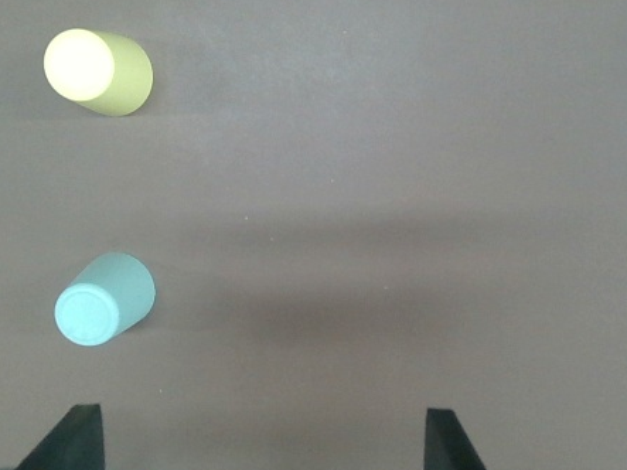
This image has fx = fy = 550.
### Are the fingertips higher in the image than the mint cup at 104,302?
no

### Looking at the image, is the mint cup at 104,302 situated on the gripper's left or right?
left

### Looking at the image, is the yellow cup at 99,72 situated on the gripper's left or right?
left

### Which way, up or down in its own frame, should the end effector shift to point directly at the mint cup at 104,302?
down

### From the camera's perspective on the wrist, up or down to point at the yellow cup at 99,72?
up

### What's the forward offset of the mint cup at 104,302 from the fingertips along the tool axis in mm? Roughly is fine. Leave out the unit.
298

